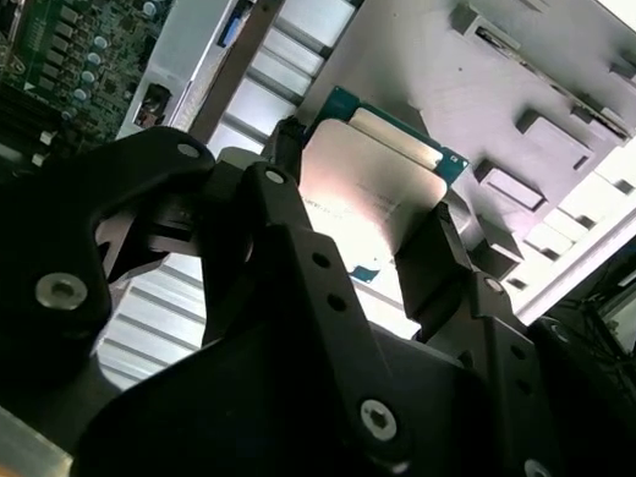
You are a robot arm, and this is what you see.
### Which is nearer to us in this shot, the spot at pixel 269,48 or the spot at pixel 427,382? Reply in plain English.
Between the spot at pixel 427,382 and the spot at pixel 269,48, the nearer to the camera turns out to be the spot at pixel 427,382.

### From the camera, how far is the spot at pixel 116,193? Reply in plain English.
The spot at pixel 116,193 appears at a camera distance of 8.8 centimeters.

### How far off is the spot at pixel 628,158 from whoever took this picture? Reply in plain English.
The spot at pixel 628,158 sits 37.0 centimeters from the camera.

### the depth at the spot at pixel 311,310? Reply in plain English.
The z-distance from the camera to the spot at pixel 311,310 is 7.6 centimeters.

